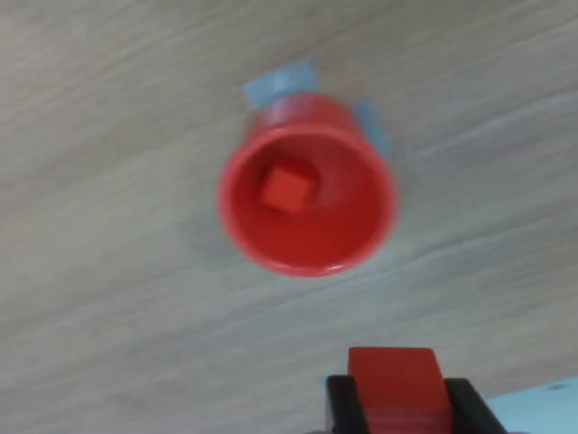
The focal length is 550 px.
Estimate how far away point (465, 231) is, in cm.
38.5
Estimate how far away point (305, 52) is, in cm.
32.4
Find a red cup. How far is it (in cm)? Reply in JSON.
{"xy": [308, 202], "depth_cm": 36.5}
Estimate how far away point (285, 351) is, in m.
0.450
